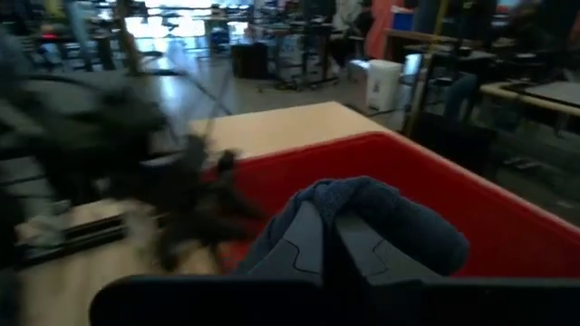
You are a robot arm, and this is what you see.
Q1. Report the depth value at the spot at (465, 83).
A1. Looks like 239.2cm.

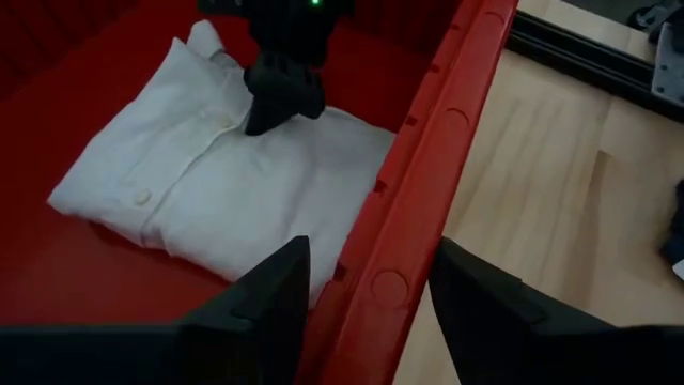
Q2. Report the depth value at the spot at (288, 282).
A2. Looks like 7.6cm.

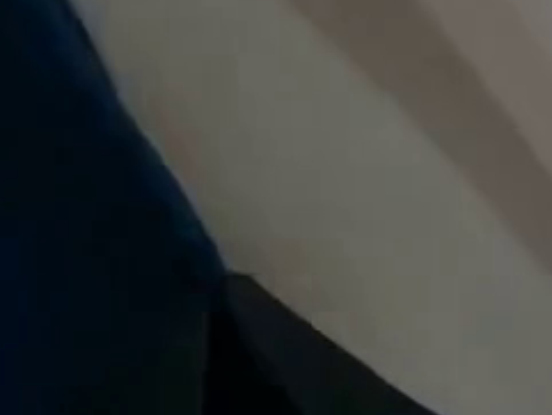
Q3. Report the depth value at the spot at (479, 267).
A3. Looks like 15.2cm.

